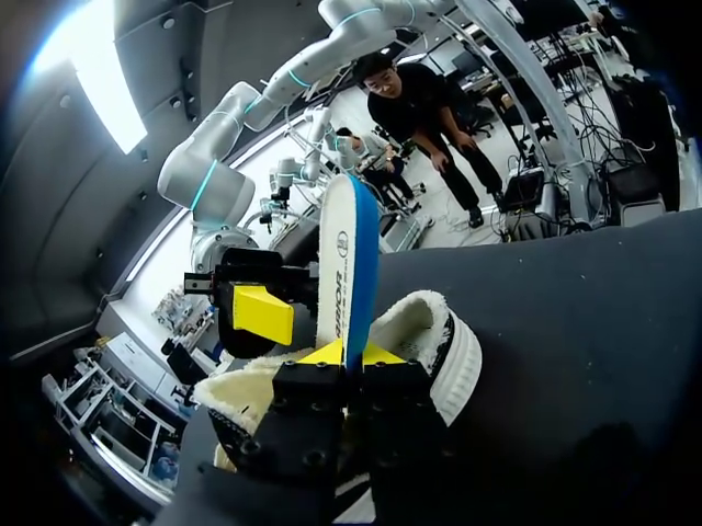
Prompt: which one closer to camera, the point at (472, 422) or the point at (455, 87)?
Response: Looks like the point at (472, 422).

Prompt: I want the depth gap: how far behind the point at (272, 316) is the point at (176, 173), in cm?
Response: The gap is 14 centimeters.

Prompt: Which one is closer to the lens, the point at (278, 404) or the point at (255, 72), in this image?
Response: Going with the point at (278, 404).

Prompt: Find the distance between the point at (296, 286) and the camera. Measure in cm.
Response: About 21 centimeters from the camera.

